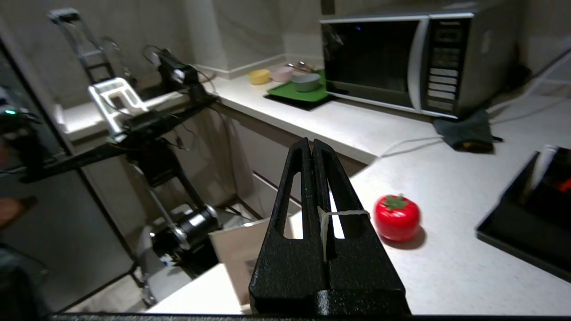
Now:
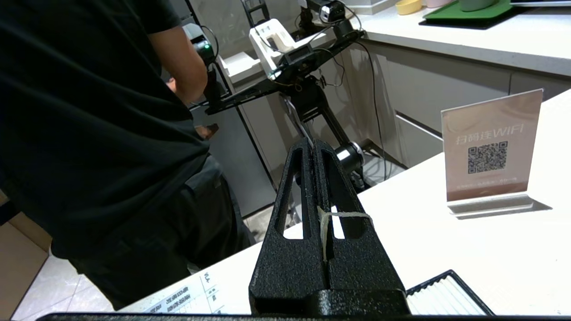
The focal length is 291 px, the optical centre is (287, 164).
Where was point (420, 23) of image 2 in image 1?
[264, 96]
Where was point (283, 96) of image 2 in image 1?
[129, 161]
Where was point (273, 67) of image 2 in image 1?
[116, 130]
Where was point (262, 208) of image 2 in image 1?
[113, 281]
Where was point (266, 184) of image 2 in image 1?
[120, 252]
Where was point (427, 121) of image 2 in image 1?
[277, 182]
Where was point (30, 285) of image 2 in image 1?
out of view
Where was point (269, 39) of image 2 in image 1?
[114, 98]
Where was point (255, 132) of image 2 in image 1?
[104, 194]
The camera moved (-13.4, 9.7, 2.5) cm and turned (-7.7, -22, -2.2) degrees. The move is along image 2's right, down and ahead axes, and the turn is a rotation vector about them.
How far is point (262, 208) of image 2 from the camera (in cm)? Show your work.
In image 1: (113, 281)
Lens distortion: small
With the camera's turn undone = (113, 281) rotated by (7.7, 22, 2.2) degrees = (242, 222)
Shift in x = 242 − 262 = -20 px
Pixels from centre = 242 − 287 = -45 px
Depth = (focal length × move right − pixels from centre × move ahead) ÷ shift = (291 × (-13.4) − (-45) × 2.5) ÷ (-20) = (-3899.4 − (-112.5)) ÷ (-20) = -3786.9 ÷ (-20) = 189.3 cm
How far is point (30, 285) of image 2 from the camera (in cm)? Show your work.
In image 1: out of view, so can't triangulate
Depth by eye ≈ 194.2 cm
